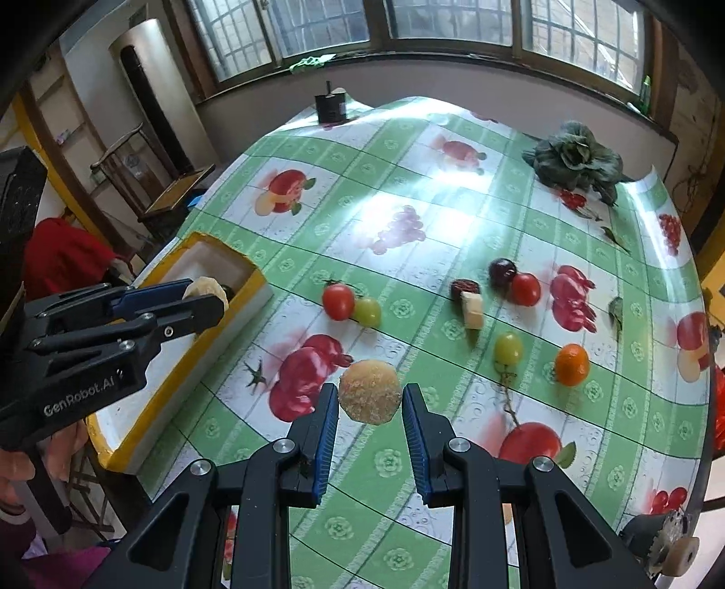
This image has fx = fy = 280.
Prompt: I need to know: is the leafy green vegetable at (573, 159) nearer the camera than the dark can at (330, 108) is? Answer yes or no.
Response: yes

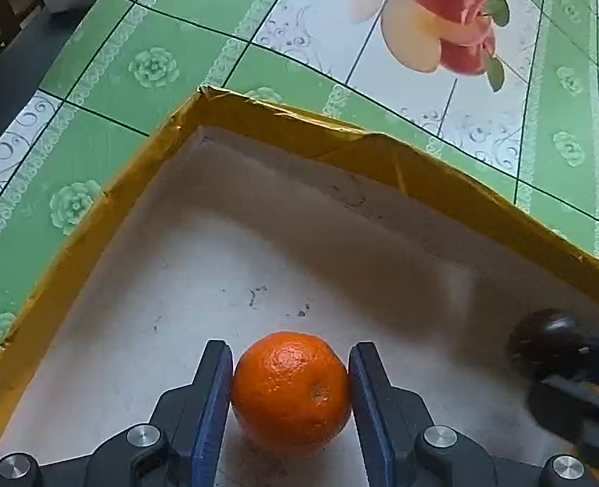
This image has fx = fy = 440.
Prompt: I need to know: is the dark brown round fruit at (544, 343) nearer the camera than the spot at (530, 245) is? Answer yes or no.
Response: yes

